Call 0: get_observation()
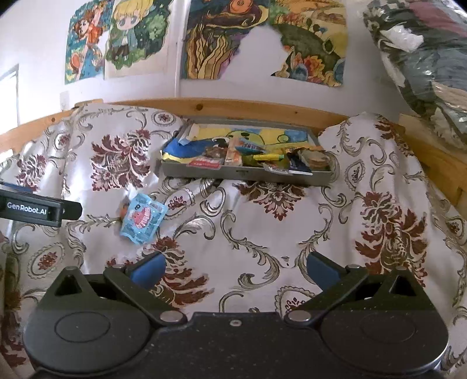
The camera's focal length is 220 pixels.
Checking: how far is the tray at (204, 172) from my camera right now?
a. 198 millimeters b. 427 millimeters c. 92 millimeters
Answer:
b.
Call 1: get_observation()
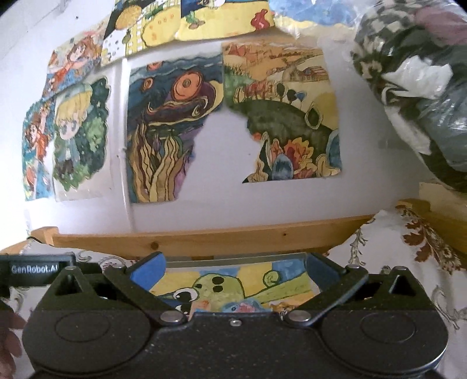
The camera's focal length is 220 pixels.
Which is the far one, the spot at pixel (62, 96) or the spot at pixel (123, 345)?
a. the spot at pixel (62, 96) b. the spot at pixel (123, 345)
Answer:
a.
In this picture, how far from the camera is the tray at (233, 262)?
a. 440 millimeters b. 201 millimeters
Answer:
a.
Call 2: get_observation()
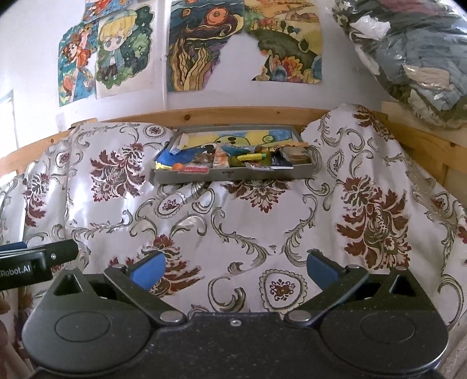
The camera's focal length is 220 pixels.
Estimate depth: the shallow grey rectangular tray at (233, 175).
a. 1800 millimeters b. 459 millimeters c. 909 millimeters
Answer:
b.
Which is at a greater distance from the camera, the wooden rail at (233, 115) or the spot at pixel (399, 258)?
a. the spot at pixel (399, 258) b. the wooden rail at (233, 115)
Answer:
b.
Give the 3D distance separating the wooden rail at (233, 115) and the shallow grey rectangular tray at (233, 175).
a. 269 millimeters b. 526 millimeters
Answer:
a.
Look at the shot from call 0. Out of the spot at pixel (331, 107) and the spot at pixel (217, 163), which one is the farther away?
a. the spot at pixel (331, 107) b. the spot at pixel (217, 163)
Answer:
a.
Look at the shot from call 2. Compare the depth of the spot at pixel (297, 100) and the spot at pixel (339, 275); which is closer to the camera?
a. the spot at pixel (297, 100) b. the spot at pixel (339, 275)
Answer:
b.
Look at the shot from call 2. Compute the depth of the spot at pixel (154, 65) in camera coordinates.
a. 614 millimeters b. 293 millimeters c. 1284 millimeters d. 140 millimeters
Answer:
a.
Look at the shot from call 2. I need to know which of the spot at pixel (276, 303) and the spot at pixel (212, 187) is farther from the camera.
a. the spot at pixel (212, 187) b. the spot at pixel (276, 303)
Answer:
a.
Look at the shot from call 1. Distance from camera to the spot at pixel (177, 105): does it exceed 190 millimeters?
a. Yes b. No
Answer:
a.
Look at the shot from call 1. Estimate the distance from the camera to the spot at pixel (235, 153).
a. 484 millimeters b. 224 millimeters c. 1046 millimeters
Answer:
a.
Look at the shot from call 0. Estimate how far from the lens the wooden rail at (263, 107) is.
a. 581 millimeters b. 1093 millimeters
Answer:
a.
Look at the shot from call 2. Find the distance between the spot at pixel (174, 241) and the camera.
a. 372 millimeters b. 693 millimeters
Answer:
a.
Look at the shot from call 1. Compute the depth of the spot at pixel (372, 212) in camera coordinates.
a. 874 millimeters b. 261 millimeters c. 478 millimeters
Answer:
c.
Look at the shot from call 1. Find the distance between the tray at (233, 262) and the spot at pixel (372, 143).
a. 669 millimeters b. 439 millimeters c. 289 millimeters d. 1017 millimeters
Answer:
b.
